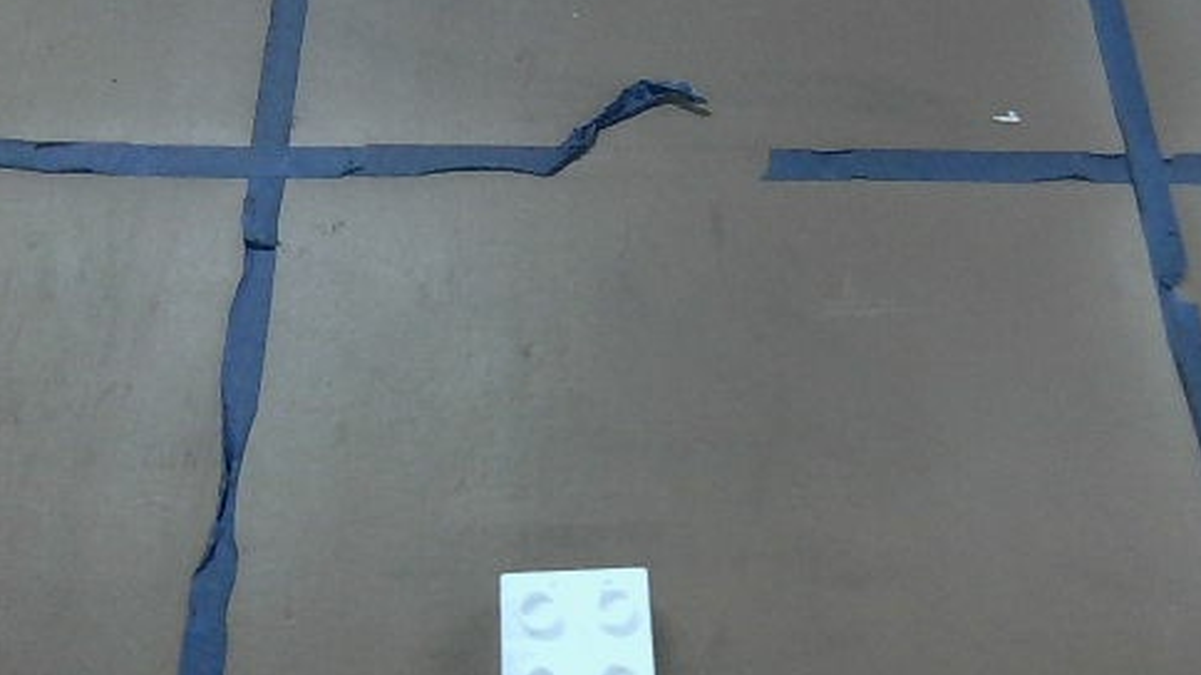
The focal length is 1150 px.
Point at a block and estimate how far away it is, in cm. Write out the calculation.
Pixel: (576, 626)
Endpoints: (502, 655), (650, 649)
Span in the image = √((650 − 502)² + (655 − 649)²) = 148 px
Physical span ≈ 3.1 cm
Depth = focal length × physical span / span in the image = 1150 × 3.1 / 148 = 24.1 cm
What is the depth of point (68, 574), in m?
0.263
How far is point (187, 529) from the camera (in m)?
0.268
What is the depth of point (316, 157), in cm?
31.1
